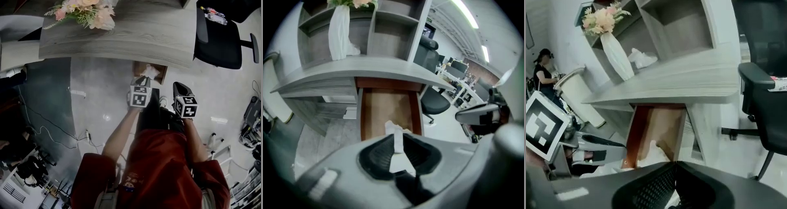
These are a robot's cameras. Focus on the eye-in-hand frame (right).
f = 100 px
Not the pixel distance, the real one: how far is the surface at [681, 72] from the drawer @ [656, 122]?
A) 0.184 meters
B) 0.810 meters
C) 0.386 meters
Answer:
A
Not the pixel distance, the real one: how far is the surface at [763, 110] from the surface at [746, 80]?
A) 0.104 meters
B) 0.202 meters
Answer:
B
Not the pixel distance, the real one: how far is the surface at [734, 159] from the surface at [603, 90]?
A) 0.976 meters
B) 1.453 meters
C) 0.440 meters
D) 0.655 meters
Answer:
A
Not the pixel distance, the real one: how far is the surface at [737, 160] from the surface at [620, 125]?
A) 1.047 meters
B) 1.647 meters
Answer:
A
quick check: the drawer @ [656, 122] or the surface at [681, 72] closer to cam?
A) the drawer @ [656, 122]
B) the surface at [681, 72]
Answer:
B
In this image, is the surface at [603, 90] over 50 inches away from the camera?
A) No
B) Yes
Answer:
A
